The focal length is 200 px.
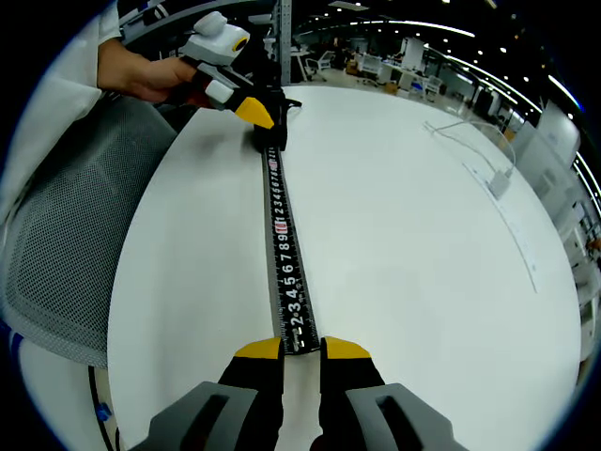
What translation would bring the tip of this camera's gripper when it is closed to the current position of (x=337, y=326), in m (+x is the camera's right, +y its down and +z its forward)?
(0.021, 0.002, 0.009)

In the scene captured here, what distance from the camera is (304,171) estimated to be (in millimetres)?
220

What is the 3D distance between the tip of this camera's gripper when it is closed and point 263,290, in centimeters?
4.6

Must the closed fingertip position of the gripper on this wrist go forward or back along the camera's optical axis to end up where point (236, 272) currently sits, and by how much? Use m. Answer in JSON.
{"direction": "forward", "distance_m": 0.029}

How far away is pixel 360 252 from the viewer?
0.545 feet

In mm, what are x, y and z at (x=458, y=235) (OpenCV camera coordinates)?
(179, -4, 178)

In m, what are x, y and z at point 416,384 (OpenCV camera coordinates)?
(0.089, 0.114, 0.105)

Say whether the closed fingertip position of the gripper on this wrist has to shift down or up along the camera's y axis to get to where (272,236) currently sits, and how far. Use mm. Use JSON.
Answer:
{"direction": "up", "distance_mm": 64}

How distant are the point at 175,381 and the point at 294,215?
18.3 centimetres

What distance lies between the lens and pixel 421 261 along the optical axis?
0.16m

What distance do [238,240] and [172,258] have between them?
0.07m

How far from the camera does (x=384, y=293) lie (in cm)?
14.7

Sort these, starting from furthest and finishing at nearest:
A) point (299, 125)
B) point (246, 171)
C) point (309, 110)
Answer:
point (309, 110)
point (299, 125)
point (246, 171)

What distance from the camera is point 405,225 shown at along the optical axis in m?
0.18

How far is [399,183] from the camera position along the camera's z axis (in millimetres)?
215

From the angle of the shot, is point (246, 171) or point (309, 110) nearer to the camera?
point (246, 171)

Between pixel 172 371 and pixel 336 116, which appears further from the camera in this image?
pixel 336 116

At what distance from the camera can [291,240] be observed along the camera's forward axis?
16.6cm

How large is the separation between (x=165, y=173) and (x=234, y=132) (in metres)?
0.14

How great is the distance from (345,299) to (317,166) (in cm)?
15.5

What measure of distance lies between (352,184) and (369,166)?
0.05 metres

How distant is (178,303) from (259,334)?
2.92 inches

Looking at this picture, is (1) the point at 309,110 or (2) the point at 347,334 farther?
(1) the point at 309,110

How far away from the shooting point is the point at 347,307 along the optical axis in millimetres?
141

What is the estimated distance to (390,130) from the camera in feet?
0.97

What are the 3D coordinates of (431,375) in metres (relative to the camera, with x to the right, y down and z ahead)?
(0.104, 0.111, 0.108)

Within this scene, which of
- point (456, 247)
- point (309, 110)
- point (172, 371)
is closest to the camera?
point (172, 371)
